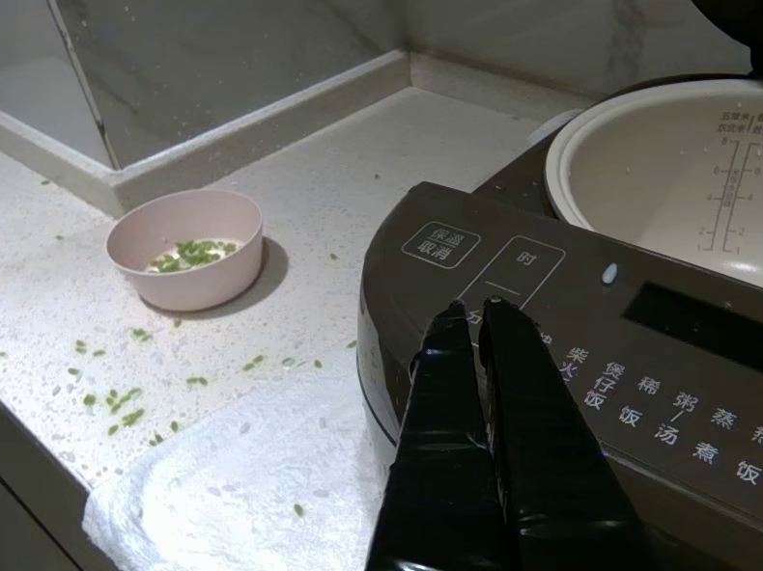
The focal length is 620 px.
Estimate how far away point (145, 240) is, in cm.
51.3
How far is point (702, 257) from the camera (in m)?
0.406
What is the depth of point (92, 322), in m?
0.474
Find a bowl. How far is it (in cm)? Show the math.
Position in the image: (194, 215)
Endpoints: (111, 260), (263, 241)
Size in the image = √((263 − 111)² + (260 − 241)²) = 153 px
Real size ≈ 12.1 cm
Depth = focal length × real size / size in the image = 620 × 12.1 / 153 = 49.0 cm
